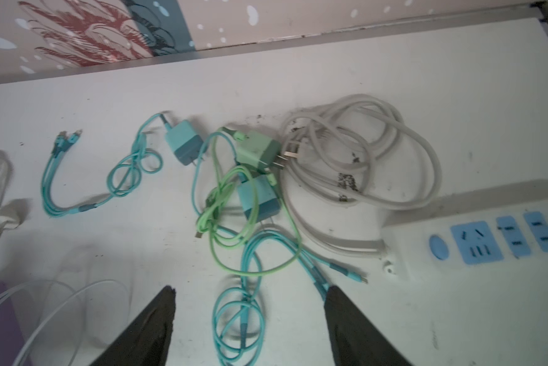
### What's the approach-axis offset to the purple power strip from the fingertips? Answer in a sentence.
The gripper's remaining advance to be level with the purple power strip is 8.2 cm.

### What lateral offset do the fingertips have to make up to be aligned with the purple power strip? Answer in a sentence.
With respect to the gripper tips, the lateral displacement of the purple power strip is 28.8 cm left.

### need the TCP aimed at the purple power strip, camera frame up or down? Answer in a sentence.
Per the wrist feed, pointing the jaws at the purple power strip needs a move down.

